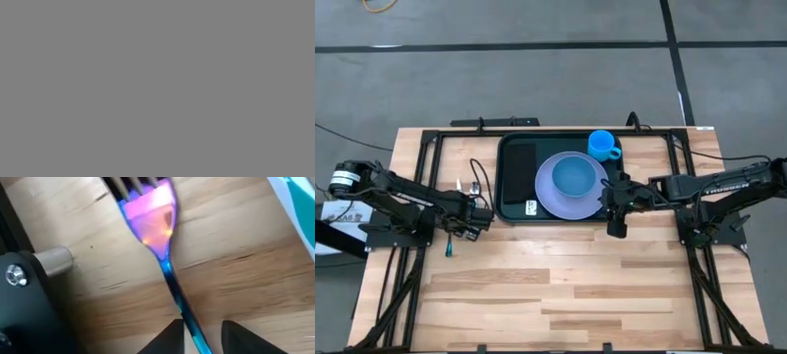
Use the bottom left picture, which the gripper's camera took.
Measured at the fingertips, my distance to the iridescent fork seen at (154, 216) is 52 mm.
